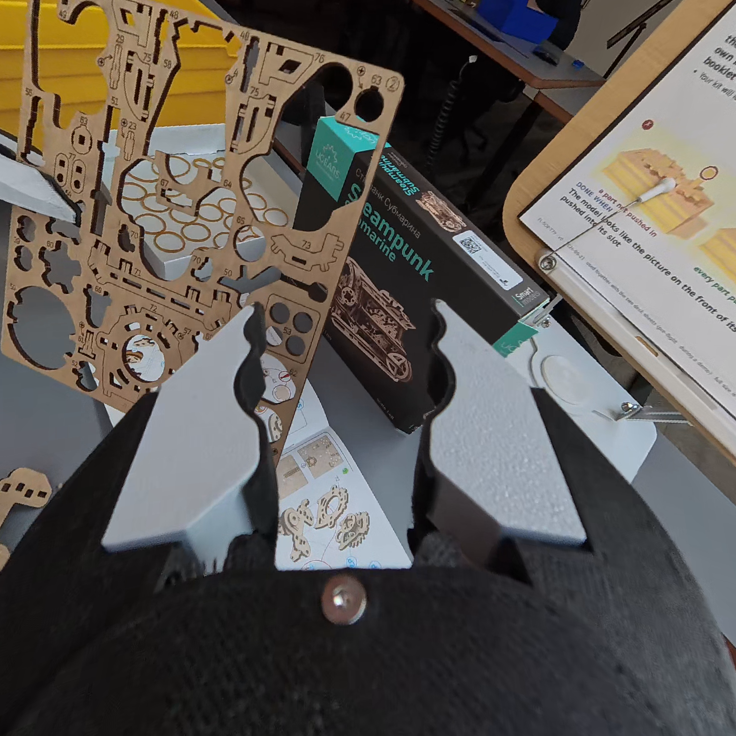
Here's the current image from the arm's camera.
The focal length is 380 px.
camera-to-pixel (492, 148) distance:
2680 mm
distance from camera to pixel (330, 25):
2861 mm
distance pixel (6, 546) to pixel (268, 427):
161 mm
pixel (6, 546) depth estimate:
213 mm
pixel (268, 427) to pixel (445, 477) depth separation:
219 mm
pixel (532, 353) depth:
460 mm
